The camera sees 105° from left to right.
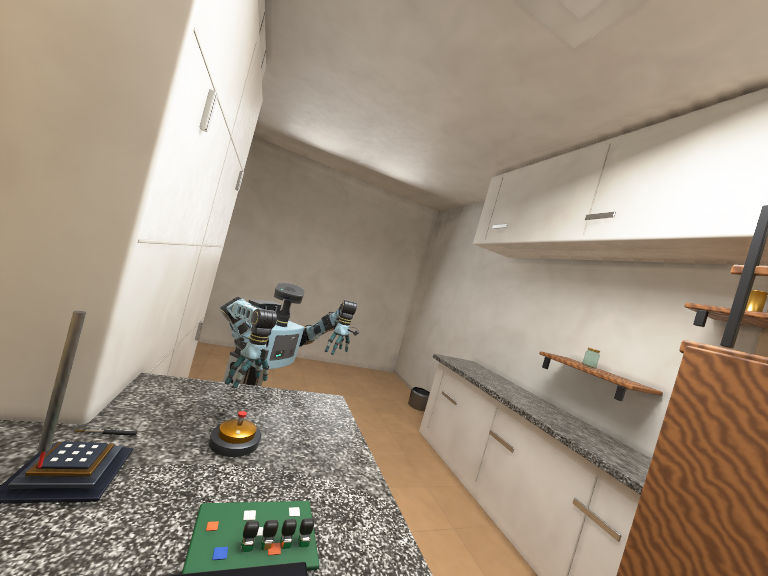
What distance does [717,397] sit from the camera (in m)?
0.918

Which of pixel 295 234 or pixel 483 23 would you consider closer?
pixel 483 23

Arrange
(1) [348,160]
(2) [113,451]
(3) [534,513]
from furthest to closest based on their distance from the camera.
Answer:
(1) [348,160] → (3) [534,513] → (2) [113,451]

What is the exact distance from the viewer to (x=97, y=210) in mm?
812

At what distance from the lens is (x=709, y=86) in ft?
5.213

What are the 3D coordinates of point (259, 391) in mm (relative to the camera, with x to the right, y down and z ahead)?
(-562, 467, 1346)

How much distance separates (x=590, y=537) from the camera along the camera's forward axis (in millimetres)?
1678

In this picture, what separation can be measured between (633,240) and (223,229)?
2.802 metres

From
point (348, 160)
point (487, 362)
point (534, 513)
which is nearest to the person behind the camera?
point (534, 513)

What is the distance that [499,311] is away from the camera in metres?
3.421

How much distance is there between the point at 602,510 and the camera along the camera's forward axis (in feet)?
5.442

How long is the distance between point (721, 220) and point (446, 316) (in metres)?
3.026

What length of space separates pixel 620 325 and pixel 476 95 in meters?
2.024

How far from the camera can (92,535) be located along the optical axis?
580 millimetres

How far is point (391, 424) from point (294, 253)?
278.2 cm

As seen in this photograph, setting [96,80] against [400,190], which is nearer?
[96,80]

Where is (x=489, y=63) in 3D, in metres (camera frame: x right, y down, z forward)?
(0.650, -1.384, 1.838)

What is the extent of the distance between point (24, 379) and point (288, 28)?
7.735 feet

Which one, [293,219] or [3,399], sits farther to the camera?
[293,219]

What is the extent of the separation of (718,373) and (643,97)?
5.600 ft

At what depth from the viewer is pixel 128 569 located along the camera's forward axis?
0.542m

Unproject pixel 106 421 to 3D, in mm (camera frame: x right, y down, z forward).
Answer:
(-833, 401, 895)

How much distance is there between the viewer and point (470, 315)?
3857mm
